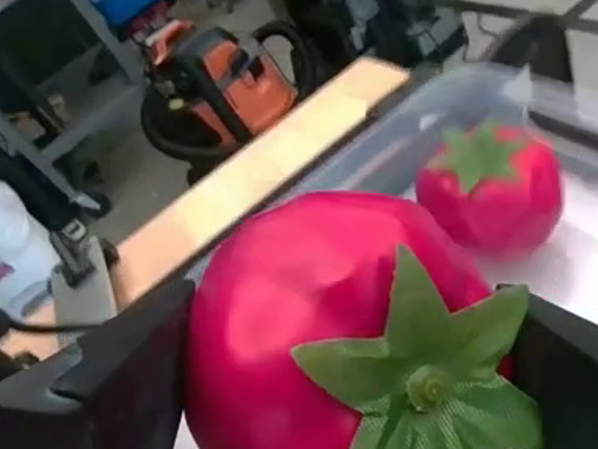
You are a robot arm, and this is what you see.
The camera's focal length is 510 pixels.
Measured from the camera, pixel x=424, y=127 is 27.7 centimeters away.
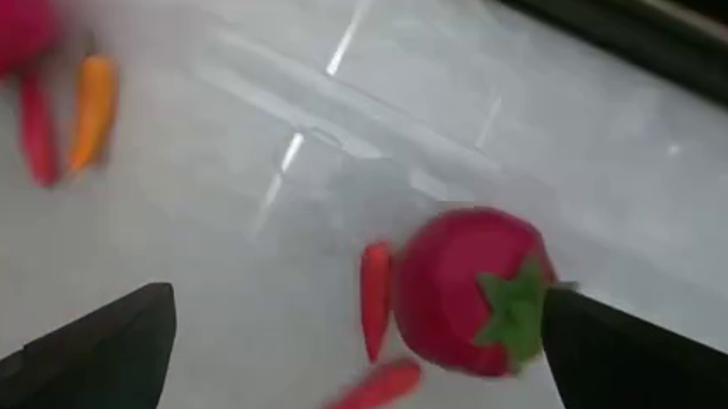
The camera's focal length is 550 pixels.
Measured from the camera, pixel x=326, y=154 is 26.1 centimeters away.
